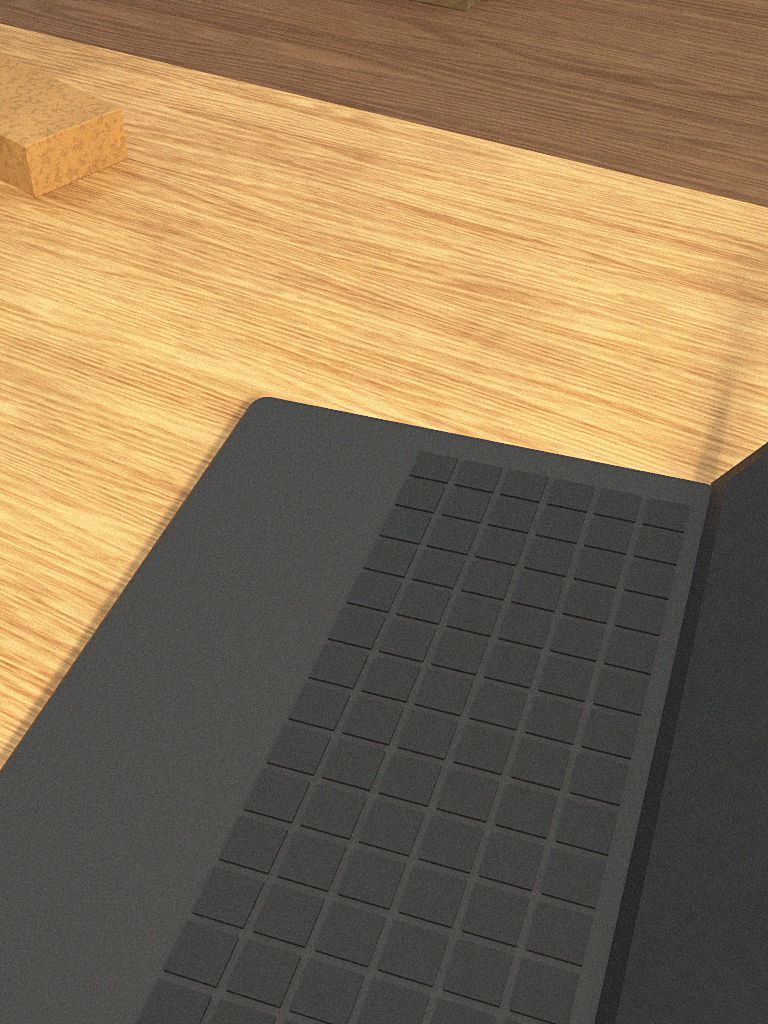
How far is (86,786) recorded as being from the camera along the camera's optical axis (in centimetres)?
40.9

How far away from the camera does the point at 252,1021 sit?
35.0 cm

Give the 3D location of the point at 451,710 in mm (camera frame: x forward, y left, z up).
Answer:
(431, -23, -66)

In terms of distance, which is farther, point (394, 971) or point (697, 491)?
point (697, 491)

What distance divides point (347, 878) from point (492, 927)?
0.045 m

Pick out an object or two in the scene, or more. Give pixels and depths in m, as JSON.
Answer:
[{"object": "laptop", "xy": [407, 748], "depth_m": 0.419}]

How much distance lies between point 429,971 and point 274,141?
553 mm

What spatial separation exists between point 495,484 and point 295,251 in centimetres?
22.6

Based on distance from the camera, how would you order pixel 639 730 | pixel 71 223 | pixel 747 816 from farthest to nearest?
pixel 71 223 > pixel 639 730 > pixel 747 816

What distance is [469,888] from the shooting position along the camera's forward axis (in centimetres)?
38.1

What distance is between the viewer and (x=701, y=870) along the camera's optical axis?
353 millimetres

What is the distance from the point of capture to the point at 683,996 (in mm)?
324

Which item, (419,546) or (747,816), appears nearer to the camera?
(747,816)

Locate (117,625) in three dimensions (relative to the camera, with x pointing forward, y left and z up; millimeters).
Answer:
(462, 96, -41)

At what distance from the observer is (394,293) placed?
0.650 m

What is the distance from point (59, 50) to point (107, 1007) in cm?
71.4

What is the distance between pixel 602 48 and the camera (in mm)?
2426

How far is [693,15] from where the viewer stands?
8.361ft
